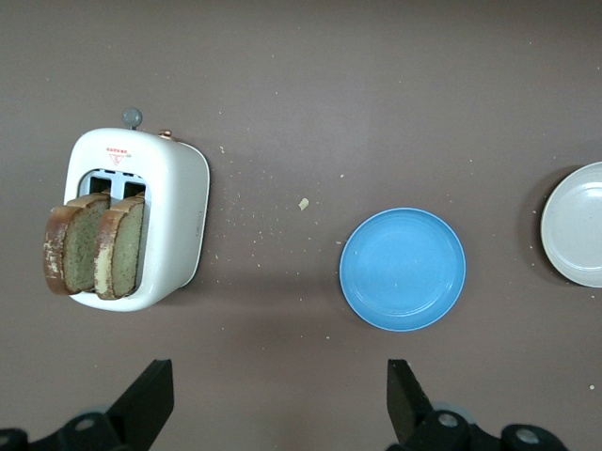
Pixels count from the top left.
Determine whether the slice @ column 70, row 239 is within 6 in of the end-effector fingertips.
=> Nope
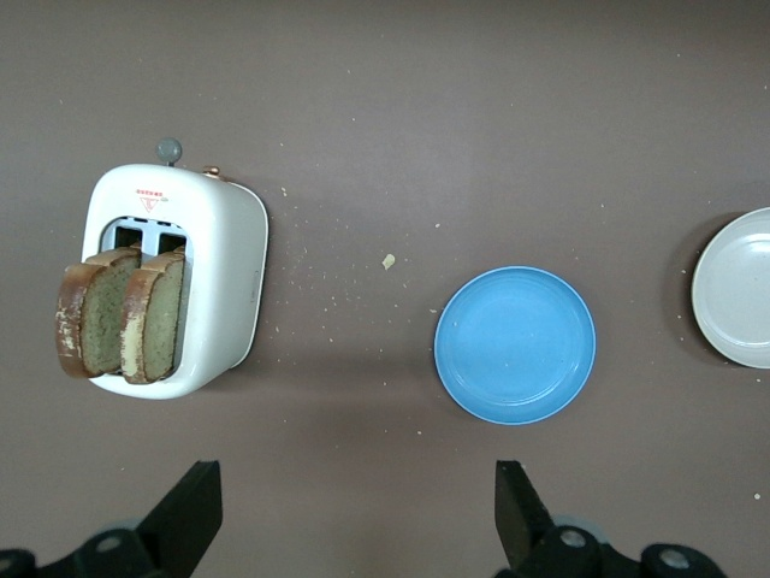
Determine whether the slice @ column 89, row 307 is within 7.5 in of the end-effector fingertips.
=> Nope
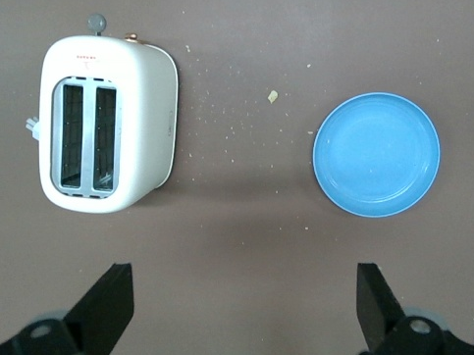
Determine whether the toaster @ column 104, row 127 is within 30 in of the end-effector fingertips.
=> Yep
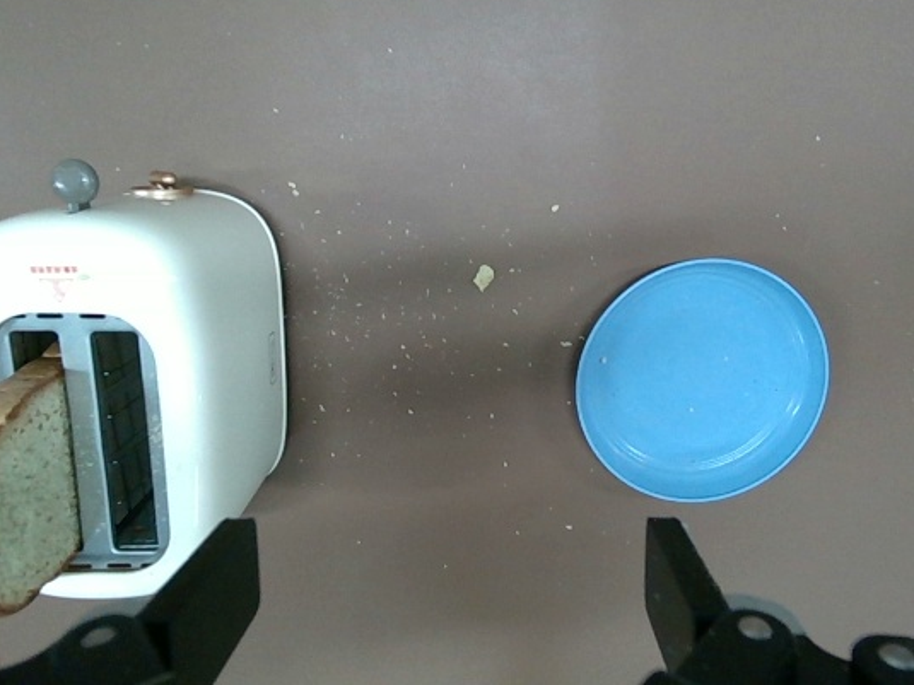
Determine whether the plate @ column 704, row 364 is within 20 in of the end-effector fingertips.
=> Yep
